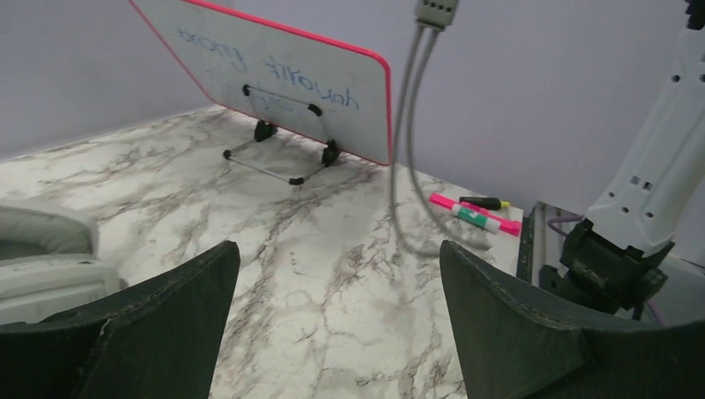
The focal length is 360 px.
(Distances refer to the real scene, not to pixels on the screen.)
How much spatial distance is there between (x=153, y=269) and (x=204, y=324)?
1.103 feet

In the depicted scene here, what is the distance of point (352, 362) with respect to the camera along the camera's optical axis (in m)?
0.348

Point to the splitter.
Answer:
(436, 12)

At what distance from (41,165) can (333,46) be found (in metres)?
0.460

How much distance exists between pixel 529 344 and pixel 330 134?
2.000 feet

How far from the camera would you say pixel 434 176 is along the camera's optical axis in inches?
29.10

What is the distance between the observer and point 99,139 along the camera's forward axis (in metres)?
0.614

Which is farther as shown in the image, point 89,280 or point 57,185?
point 57,185

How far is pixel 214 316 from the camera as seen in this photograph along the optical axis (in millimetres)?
120

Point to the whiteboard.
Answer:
(283,75)

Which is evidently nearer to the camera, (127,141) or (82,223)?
(82,223)

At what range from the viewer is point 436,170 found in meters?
0.768

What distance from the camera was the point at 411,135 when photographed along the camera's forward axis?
0.742 metres

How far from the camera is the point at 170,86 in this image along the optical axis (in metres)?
0.733

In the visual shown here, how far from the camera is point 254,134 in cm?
71.8

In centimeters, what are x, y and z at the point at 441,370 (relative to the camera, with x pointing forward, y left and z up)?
(35.8, -8.5, -16.7)

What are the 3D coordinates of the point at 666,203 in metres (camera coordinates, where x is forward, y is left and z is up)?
(0.308, -0.269, 0.000)

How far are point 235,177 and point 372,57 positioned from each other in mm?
307

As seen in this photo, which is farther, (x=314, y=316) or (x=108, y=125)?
(x=108, y=125)
